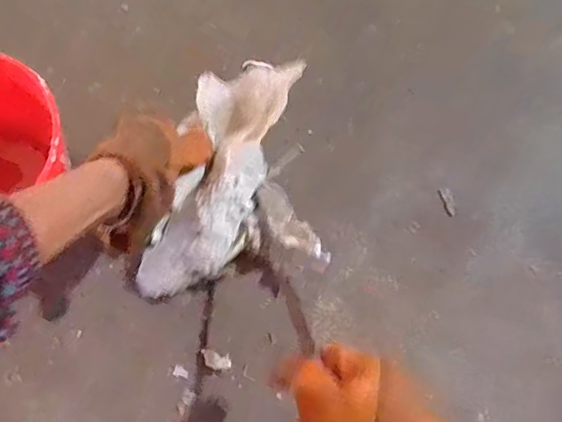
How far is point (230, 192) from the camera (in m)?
0.422
